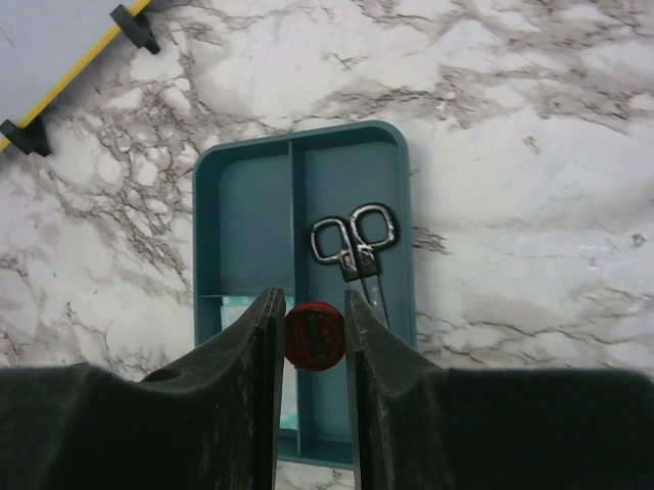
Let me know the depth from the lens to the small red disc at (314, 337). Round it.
15 cm.
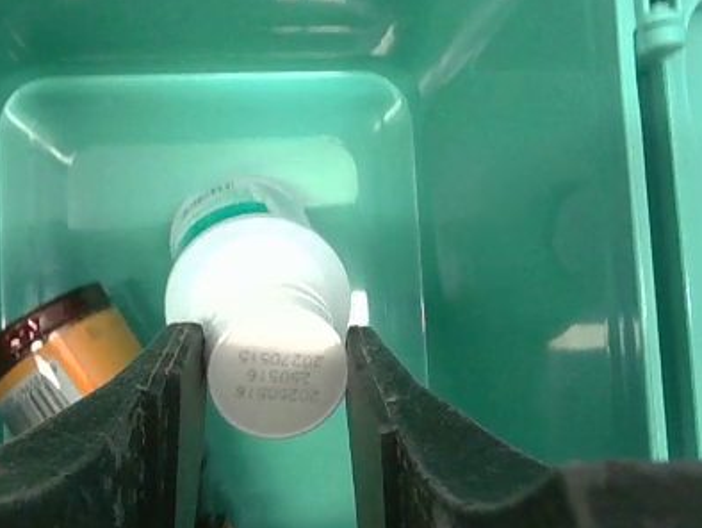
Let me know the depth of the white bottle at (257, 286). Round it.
14 cm.
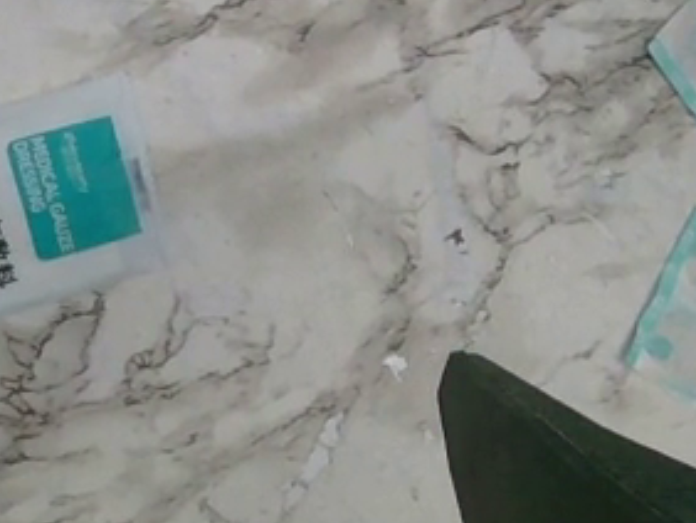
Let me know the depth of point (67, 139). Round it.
27 cm.
